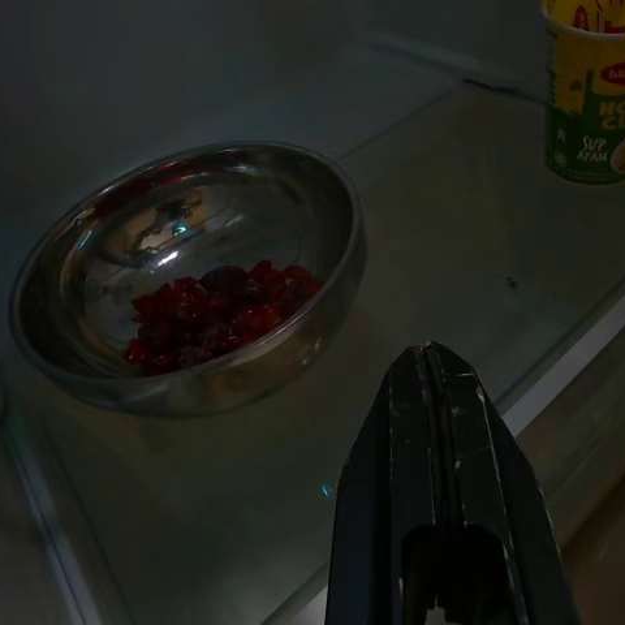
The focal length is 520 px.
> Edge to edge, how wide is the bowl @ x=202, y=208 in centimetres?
16.2
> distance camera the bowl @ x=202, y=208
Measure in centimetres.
30.5
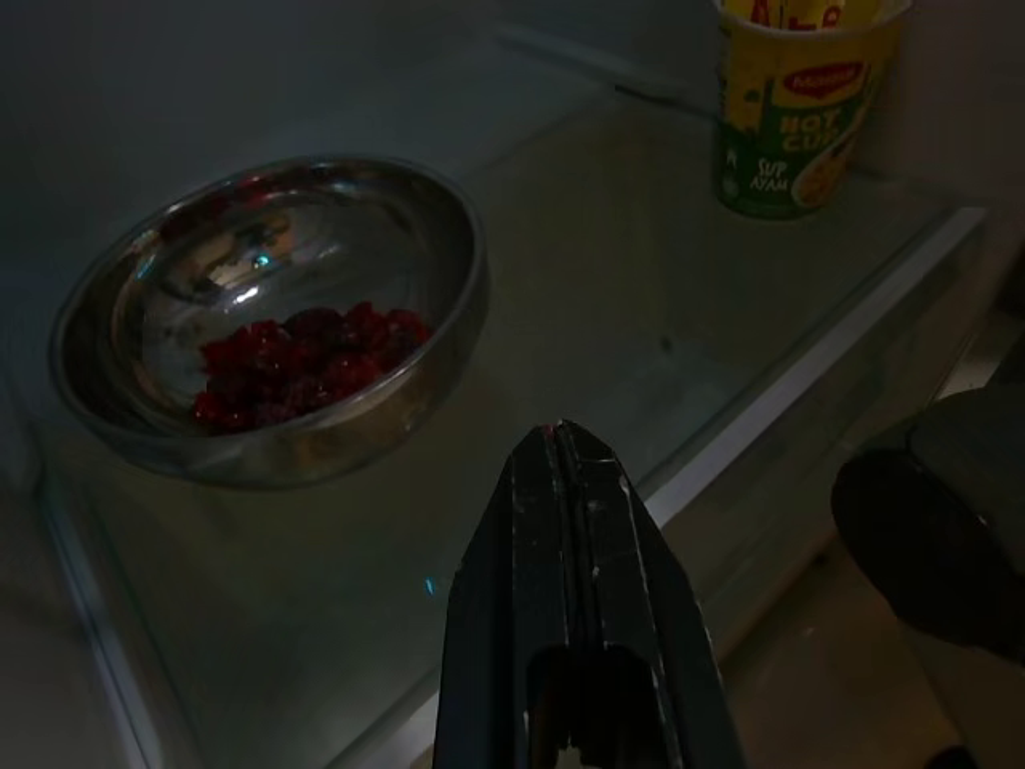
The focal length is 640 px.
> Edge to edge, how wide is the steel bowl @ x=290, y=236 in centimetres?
16.0
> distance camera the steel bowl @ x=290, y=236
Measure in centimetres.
30.5
